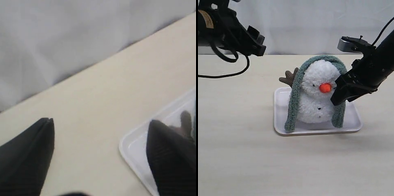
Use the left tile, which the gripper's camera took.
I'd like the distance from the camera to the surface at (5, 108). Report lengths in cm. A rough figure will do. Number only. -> 49
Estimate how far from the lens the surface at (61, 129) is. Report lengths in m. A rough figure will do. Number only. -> 0.44
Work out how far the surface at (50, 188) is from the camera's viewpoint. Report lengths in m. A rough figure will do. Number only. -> 0.37
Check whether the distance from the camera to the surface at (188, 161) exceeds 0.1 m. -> No.
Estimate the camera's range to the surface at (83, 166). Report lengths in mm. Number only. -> 377
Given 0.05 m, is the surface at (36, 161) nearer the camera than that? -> No.
